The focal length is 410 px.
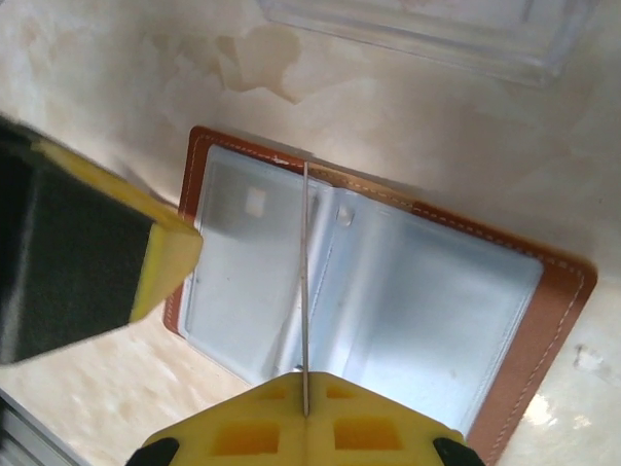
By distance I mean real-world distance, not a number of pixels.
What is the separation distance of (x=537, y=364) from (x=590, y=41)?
99 mm

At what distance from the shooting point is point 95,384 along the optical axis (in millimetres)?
252

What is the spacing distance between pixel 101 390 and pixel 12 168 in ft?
0.652

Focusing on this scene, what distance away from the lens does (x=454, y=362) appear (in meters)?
0.140

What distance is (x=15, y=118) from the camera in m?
0.238

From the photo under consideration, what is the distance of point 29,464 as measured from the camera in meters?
0.312

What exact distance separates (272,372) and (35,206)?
11.2cm

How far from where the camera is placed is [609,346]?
12.7 centimetres

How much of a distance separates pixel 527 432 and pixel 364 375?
60 mm

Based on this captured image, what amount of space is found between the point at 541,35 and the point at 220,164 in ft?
0.405

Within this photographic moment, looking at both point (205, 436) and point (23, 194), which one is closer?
point (205, 436)

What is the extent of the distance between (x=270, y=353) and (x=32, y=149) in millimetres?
114

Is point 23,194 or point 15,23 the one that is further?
point 15,23

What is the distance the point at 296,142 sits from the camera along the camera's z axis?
161mm

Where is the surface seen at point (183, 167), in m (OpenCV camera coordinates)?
(-0.059, -0.031, 0.188)

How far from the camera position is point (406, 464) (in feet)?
0.187

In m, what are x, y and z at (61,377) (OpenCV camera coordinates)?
(-0.169, 0.098, 0.268)

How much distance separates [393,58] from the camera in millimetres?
140

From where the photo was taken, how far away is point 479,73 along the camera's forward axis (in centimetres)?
12.9

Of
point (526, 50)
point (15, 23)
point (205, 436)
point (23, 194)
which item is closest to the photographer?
point (205, 436)

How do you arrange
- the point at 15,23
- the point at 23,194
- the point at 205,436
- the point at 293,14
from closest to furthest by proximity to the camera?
the point at 205,436 → the point at 23,194 → the point at 293,14 → the point at 15,23

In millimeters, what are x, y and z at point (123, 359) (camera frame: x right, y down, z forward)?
(-110, 75, 234)

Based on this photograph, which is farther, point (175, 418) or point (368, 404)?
point (175, 418)
